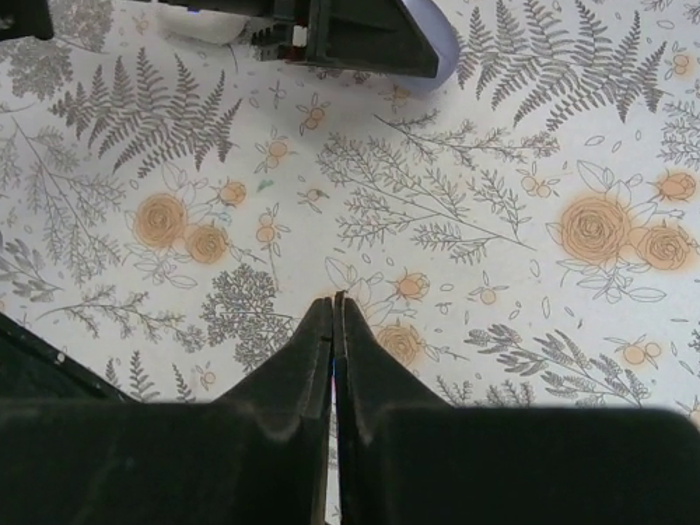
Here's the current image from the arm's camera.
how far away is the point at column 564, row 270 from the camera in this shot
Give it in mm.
339 mm
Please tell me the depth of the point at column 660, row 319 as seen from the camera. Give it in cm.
32.7 cm
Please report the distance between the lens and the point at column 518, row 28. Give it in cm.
36.8 cm
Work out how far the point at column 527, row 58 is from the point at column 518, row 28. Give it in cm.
2.3 cm
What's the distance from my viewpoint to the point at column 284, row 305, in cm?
36.4 cm
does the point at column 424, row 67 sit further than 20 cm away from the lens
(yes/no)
yes
